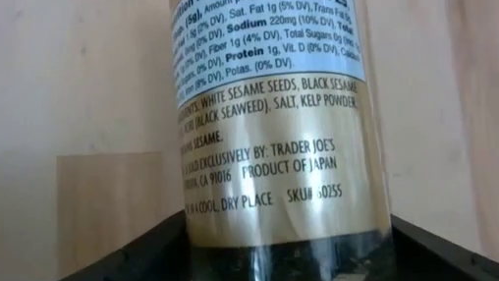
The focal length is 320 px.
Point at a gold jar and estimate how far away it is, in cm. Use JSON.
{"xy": [279, 159], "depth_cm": 7.3}
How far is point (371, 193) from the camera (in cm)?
8.0
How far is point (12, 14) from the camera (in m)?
0.122
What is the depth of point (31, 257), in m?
0.113
